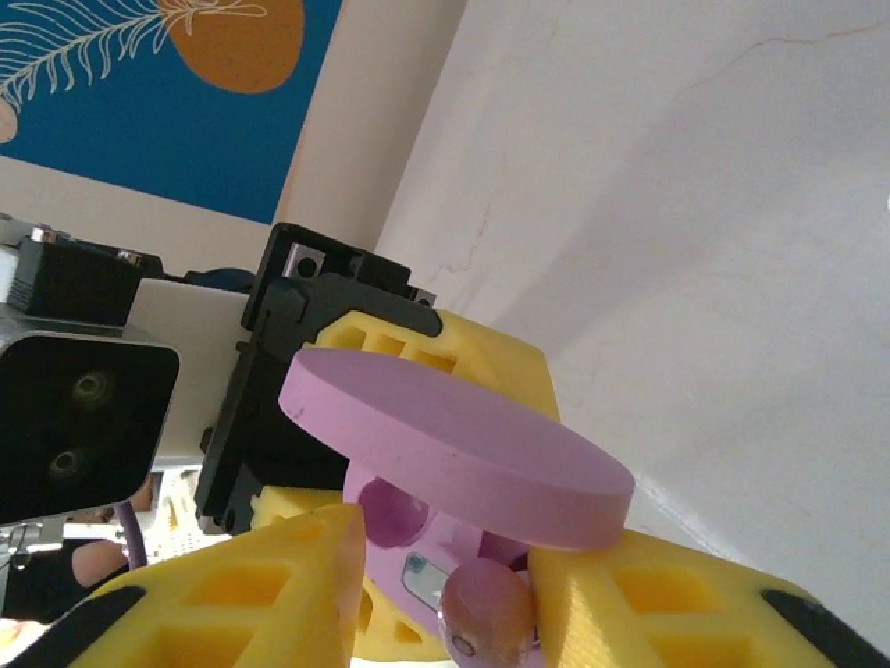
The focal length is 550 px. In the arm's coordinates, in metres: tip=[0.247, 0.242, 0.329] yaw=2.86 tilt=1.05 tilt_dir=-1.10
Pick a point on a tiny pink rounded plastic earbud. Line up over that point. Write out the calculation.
Tiny pink rounded plastic earbud: at (487, 606)
Spot straight below the gripper: (478, 526)
Offset right in the picture ~ 0.012 m
Offset up in the picture ~ -0.010 m
Picture right, in the arm's axes = (cos(yaw), sin(yaw)) = (cos(2.86), sin(2.86)) = (-0.961, 0.278)
Picture up, in the arm's axes = (-sin(yaw), cos(yaw)) = (-0.278, -0.961)
Move = offset right * picture right + offset up * picture up = 0.012 * (-0.961, 0.278) + (-0.010) * (-0.278, -0.961) = (-0.009, 0.013) m
Goal = tip + move = (0.247, 0.242) + (-0.009, 0.013) = (0.238, 0.255) m
Distance to move = sqrt((-0.009)**2 + 0.013**2) = 0.016 m
Lined up already (within 0.02 m)? 0.016 < 0.02, so yes
